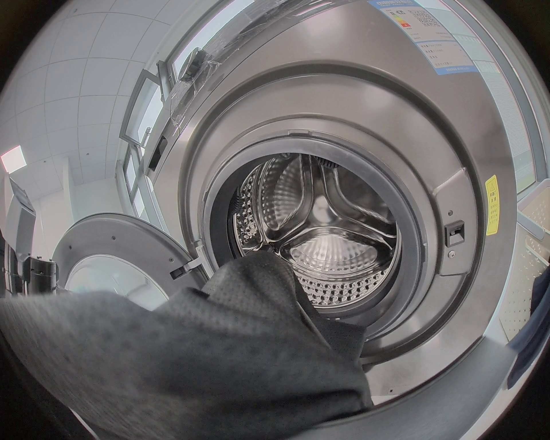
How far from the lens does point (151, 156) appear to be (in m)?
0.251

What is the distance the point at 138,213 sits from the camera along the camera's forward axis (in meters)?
2.372

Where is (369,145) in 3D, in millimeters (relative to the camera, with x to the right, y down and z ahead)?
(80, -64, 106)

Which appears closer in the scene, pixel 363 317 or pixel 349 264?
pixel 363 317

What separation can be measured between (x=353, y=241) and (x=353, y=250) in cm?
3.4

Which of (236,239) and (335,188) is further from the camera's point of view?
(335,188)

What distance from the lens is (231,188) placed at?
226 mm

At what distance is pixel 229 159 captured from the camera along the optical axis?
173 mm

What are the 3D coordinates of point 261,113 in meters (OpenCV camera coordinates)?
(-0.015, -0.117, 0.141)

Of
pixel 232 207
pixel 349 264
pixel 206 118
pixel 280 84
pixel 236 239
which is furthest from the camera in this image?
pixel 349 264

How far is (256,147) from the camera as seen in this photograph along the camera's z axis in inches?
5.87

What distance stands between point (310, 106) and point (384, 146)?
76 mm

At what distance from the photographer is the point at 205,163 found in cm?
20.4

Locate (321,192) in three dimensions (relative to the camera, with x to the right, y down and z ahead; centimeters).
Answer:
(13.1, -7.6, 40.6)

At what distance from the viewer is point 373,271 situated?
0.390 meters

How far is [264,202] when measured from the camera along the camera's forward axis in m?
0.542

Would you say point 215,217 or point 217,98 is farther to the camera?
point 215,217

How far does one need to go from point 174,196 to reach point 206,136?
5.98 inches

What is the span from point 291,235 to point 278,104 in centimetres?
42.5

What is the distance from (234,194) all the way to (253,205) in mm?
286

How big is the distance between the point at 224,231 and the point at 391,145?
0.279 metres

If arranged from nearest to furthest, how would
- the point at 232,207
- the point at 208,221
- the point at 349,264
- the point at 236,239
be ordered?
the point at 208,221
the point at 232,207
the point at 236,239
the point at 349,264

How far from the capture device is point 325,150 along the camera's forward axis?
0.120 metres
